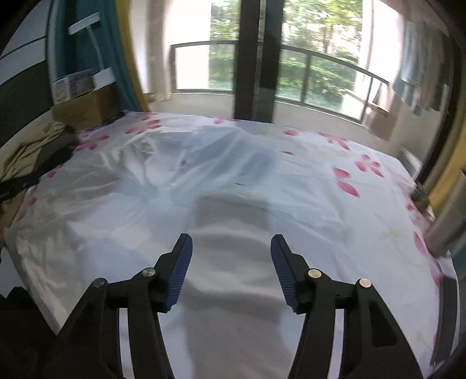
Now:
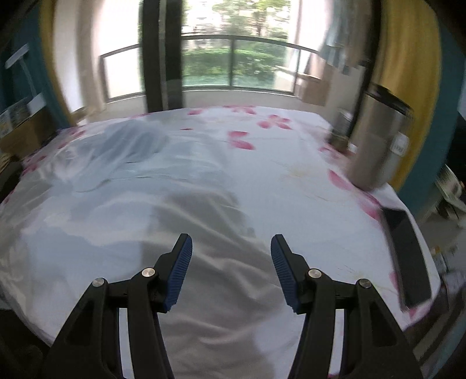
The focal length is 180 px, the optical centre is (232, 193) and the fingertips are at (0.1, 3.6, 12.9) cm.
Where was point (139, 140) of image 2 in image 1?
[253, 159]
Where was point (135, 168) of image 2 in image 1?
[246, 193]
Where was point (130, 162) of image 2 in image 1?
[240, 184]
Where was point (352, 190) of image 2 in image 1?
[428, 256]
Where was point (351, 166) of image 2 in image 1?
[430, 231]
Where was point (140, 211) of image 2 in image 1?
[260, 254]
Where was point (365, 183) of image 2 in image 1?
[437, 251]
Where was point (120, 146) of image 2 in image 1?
[226, 160]
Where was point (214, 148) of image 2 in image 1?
[326, 187]
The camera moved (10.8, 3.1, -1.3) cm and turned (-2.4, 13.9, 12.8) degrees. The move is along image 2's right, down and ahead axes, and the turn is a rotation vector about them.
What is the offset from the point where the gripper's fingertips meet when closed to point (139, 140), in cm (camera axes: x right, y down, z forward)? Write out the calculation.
In image 1: (253, 159)
Lens distortion: too large to triangulate
Depth ≈ 25.1 cm
Right of the camera ≈ -14.8 cm
Down from the camera ≈ -8.6 cm
Offset = (right, down, depth) − fingertips = (-14.8, -8.6, 25.1) − (0.1, 3.6, 12.9) = (-14.9, -12.2, 12.2) cm
Would the fingertips close on that exact spot? no
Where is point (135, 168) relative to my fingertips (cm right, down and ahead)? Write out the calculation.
In image 1: (246, 193)
Lens distortion: too large to triangulate
Depth ≈ 25.6 cm
Right of the camera ≈ -15.5 cm
Down from the camera ≈ -4.1 cm
Offset = (right, down, depth) − fingertips = (-15.5, -4.1, 25.6) − (0.1, 3.6, 12.9) = (-15.6, -7.7, 12.7) cm
Would the fingertips close on that exact spot? no
